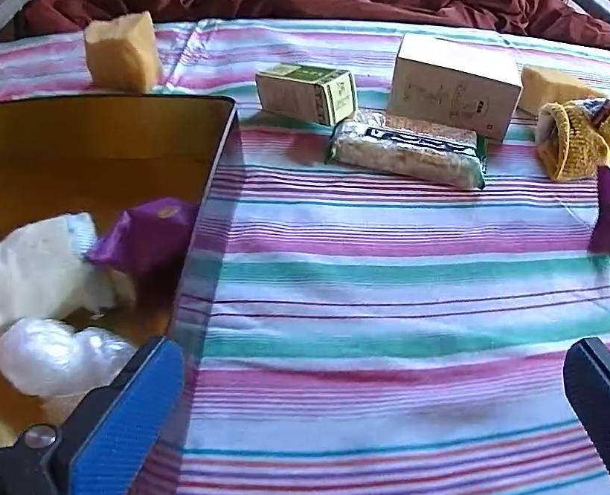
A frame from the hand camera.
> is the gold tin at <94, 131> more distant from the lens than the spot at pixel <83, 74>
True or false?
false
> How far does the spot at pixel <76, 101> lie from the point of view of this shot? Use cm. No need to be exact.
27 centimeters
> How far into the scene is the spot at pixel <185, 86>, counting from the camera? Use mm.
365 millimeters
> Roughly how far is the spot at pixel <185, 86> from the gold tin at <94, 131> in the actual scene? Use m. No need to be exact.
0.11 meters
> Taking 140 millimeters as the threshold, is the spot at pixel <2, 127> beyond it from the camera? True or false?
true
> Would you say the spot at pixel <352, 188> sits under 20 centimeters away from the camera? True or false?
false
